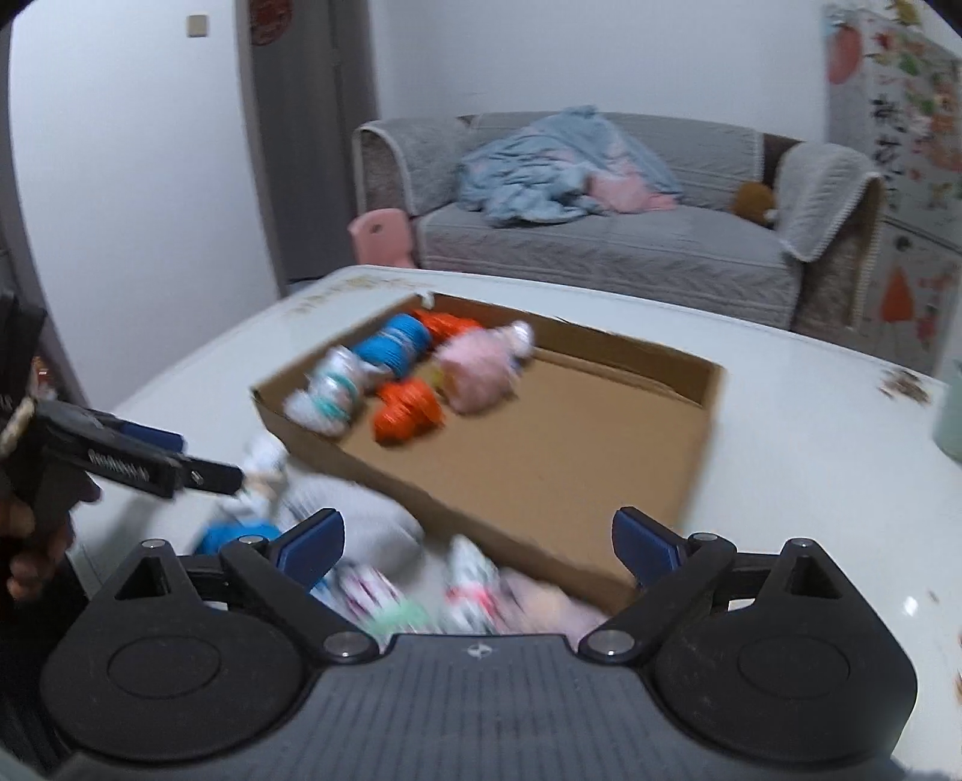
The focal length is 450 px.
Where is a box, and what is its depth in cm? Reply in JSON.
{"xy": [606, 424], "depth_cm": 33.2}
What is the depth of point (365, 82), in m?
1.637
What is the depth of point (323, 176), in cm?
193.2
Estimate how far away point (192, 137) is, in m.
0.996
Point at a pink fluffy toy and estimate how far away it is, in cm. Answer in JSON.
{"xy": [479, 361], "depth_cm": 32.8}
